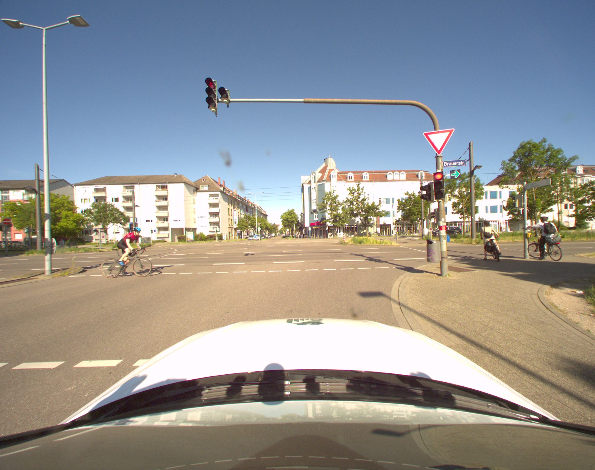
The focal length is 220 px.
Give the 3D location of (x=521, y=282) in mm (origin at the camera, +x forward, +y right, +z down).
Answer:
(5586, 5524, 1217)

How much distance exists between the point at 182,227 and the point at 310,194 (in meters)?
33.3

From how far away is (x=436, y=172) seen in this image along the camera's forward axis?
655 cm

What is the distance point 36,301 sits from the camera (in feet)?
17.1

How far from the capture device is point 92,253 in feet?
72.9

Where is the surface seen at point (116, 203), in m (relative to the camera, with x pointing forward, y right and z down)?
(55.67, -46.26, -7.37)

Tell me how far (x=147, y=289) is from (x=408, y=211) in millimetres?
44176

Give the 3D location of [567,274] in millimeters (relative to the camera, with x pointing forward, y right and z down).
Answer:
(6249, 7448, 1130)

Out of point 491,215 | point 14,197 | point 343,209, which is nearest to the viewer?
point 343,209

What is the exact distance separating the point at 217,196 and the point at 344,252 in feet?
190

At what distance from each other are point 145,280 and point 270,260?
18.2ft

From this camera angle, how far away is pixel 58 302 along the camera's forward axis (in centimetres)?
514

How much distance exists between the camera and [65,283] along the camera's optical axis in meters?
7.21

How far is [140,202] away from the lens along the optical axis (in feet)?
183

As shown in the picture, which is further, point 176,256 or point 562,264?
point 176,256

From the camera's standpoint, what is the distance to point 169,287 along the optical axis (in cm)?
631

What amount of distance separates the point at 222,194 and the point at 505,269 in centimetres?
6626

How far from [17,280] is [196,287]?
23.7 feet

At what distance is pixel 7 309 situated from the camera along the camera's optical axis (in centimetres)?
467

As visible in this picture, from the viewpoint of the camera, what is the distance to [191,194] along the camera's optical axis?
60.2 metres

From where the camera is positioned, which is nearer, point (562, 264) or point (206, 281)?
point (206, 281)

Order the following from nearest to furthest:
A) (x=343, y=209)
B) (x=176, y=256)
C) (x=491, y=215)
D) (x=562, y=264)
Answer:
(x=562, y=264), (x=176, y=256), (x=343, y=209), (x=491, y=215)

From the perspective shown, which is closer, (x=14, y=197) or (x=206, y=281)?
(x=206, y=281)
